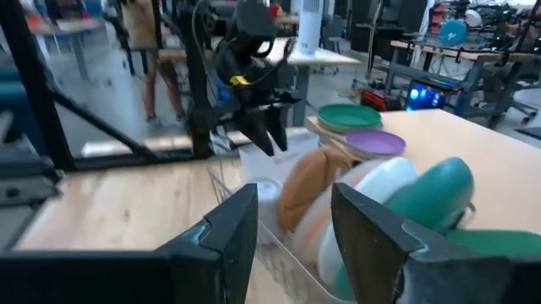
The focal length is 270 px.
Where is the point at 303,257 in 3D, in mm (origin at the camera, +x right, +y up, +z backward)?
(47, -148, -388)

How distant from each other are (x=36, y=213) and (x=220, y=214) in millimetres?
740

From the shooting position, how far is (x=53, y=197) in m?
0.66

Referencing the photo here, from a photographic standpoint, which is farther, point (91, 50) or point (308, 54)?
point (91, 50)

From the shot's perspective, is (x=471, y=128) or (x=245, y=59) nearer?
(x=245, y=59)

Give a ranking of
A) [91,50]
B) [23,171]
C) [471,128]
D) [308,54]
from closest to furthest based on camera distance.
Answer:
[23,171]
[471,128]
[308,54]
[91,50]

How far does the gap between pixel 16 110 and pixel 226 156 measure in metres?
1.68

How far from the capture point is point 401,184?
35.8 centimetres

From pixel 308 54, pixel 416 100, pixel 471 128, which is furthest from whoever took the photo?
pixel 416 100

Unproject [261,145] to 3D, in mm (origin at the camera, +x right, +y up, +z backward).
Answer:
(-13, 12, -442)

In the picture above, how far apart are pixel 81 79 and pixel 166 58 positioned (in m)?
2.89

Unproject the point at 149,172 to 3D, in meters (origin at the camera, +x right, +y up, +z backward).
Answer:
(-0.333, -0.055, -0.763)

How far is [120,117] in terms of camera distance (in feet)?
9.95

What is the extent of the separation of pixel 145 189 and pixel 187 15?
426 mm

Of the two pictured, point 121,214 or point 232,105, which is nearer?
point 232,105

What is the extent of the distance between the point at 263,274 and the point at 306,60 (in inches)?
71.78

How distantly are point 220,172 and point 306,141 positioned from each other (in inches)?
10.81

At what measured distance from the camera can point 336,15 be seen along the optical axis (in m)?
4.65

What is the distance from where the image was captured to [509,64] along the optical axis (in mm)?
2576

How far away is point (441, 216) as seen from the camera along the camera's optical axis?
287 mm

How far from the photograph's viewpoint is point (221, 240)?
0.06 metres

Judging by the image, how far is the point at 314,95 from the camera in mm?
3474

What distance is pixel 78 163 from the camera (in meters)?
0.77
